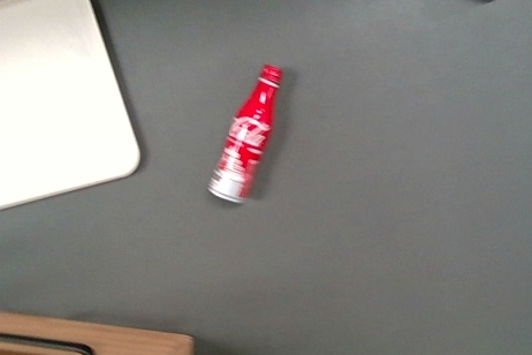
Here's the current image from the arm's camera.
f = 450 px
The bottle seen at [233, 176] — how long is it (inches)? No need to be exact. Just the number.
7
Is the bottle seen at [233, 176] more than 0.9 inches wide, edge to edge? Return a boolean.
True
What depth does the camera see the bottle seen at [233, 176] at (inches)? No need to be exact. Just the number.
24
